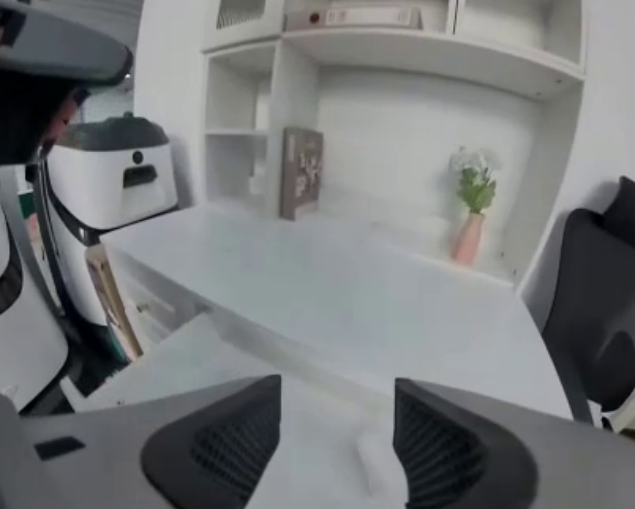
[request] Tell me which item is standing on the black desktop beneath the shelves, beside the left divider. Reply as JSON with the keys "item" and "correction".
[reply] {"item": "a dark book-like object standing upright", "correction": "The desktop is white, not black."}
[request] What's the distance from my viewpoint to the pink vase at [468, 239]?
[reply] 53.2 cm
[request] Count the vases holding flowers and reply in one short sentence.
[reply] There is one vase holding flowers.
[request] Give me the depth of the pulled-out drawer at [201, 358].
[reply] 39.4 cm
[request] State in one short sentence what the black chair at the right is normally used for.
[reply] It is normally used for sitting on.
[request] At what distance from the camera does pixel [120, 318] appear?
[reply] 71.8 cm
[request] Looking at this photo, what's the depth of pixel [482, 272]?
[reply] 51.8 cm
